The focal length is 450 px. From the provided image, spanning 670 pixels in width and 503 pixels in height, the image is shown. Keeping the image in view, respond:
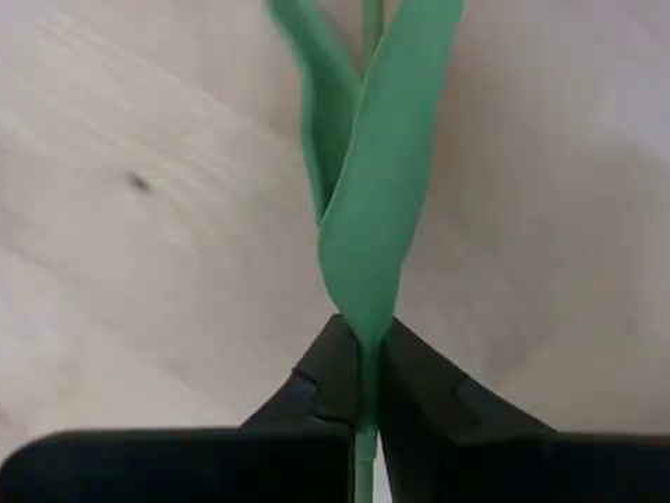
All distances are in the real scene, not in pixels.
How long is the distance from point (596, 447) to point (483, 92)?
92 millimetres

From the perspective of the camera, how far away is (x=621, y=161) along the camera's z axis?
4.27 inches

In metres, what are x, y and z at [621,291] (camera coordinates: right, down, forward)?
(0.075, 0.010, 0.119)

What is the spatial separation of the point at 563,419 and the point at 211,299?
0.11 metres

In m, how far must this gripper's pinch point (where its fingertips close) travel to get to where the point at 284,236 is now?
0.04

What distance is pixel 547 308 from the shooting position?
0.12 metres

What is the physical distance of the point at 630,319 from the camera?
12.1 centimetres

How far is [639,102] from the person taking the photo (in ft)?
0.34

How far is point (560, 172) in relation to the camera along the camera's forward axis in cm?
11.2

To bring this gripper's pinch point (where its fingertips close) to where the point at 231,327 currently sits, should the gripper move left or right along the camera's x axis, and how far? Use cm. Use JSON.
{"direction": "left", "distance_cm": 4.3}

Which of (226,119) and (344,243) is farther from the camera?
(226,119)

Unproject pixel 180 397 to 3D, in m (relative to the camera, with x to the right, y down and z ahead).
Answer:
(-0.056, 0.053, 0.161)

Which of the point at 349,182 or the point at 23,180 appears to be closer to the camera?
the point at 349,182

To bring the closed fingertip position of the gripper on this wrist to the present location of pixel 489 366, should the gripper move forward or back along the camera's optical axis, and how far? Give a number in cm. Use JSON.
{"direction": "forward", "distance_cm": 2.5}

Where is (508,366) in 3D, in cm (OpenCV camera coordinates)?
(5.1, 3.4, 13.3)

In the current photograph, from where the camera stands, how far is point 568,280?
0.396ft

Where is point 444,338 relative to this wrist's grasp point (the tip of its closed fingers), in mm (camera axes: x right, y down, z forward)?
(23, 6, 24)

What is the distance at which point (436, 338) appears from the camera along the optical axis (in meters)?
0.13

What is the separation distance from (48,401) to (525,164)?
191mm

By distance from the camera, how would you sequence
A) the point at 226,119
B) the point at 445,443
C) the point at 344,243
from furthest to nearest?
the point at 226,119 > the point at 344,243 > the point at 445,443

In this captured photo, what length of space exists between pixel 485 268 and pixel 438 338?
0.03 metres

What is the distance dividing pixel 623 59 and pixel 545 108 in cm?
1.8

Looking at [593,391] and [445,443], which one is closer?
[445,443]

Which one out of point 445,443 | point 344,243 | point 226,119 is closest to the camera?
point 445,443

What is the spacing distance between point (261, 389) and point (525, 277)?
0.09 meters

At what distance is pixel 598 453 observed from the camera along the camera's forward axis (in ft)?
0.12

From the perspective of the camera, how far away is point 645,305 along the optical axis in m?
0.12
